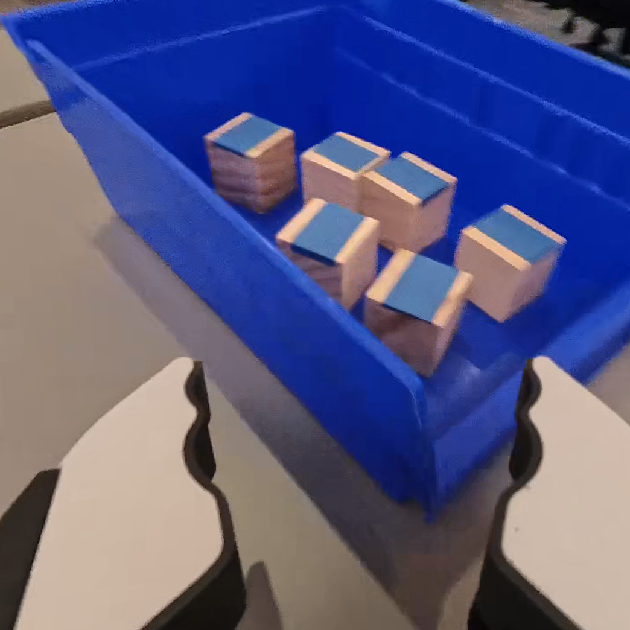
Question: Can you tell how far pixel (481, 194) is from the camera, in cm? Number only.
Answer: 32.3

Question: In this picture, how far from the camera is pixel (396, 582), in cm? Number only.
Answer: 17.3

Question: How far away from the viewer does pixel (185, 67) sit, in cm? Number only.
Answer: 33.3

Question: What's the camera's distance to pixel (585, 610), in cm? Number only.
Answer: 5.5

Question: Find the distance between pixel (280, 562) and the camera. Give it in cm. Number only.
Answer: 18.1

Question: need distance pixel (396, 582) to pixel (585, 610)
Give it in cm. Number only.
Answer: 13.5

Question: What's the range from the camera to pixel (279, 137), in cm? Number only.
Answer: 32.5

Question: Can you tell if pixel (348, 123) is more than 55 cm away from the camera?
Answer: nope

